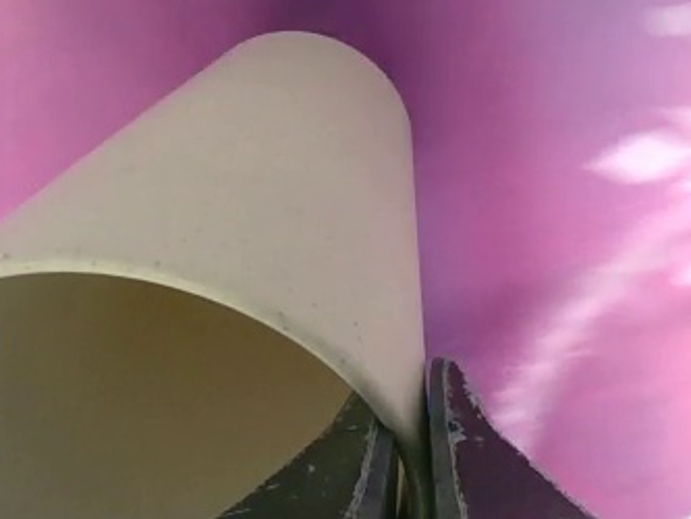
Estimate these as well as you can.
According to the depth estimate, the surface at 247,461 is 17 cm from the camera.
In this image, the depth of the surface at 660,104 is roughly 23 cm.
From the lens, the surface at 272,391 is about 19 cm away.
